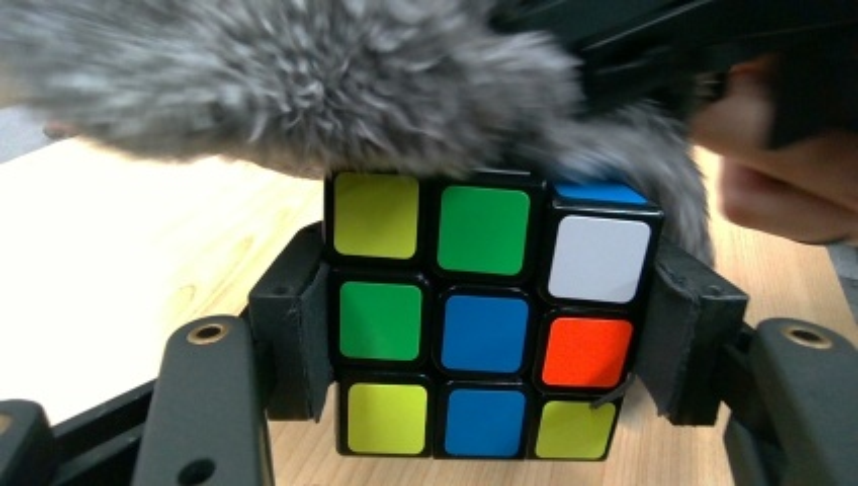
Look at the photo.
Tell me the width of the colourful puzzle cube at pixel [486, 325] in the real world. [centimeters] 5.8 centimeters or so.
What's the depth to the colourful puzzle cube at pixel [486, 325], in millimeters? The camera is 83 millimeters from the colourful puzzle cube at pixel [486, 325].
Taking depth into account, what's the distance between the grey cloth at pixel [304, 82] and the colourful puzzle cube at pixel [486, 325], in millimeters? About 55 millimeters.
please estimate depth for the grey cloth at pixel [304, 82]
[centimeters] Roughly 7.7 centimeters.
